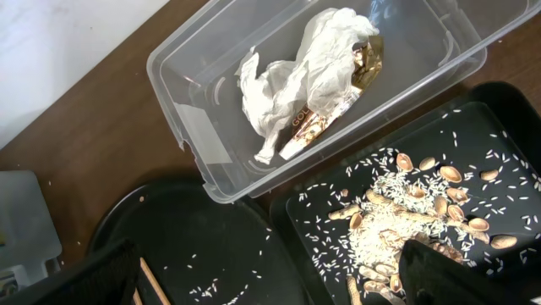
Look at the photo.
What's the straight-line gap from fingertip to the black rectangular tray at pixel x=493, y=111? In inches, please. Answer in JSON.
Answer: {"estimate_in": 12.2}
